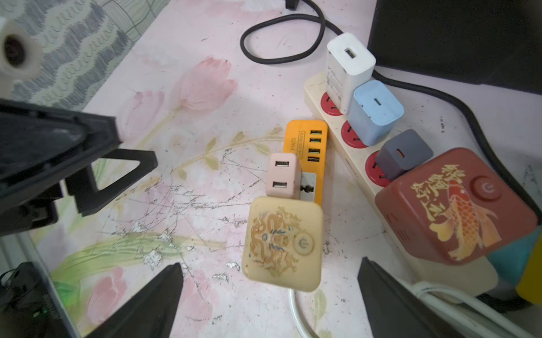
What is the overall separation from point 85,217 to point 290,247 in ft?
1.182

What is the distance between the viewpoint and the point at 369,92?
172 millimetres

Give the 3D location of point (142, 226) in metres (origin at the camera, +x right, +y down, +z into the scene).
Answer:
(-0.183, 0.084, 0.276)

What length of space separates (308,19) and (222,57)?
158mm

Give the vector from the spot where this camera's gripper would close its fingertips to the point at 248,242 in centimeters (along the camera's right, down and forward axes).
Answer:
(-1.5, 0.3, 4.5)

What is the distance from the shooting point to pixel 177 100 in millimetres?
337

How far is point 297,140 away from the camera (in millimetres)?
224

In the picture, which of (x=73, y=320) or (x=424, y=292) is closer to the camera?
(x=424, y=292)

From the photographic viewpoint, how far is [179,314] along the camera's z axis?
0.226 m

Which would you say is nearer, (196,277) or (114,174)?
(196,277)

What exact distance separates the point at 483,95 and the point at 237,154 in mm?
302

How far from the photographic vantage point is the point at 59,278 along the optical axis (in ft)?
0.936

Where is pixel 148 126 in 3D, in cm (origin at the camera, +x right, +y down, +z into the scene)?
(-21.3, -6.4, 33.6)

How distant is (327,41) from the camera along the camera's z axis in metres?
0.294

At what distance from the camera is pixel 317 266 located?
0.128 m

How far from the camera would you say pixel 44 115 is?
95 millimetres

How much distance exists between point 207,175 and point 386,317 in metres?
0.246

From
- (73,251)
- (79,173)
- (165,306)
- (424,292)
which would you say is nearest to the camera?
(165,306)

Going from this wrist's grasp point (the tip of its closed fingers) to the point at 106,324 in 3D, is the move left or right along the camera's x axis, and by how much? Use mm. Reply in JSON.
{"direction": "left", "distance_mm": 54}

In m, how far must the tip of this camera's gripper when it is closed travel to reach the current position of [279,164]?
0.097

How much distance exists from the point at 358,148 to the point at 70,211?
46.0 centimetres

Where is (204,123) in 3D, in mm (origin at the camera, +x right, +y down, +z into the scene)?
(-102, -64, 306)

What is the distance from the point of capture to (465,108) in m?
0.203

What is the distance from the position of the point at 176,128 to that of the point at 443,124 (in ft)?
1.216

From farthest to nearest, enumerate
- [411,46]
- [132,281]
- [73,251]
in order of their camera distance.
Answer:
[73,251] > [132,281] > [411,46]

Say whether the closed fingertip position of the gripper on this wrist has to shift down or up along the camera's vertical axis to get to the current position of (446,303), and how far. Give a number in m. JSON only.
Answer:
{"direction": "down", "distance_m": 0.050}

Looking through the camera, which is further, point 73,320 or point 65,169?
point 73,320
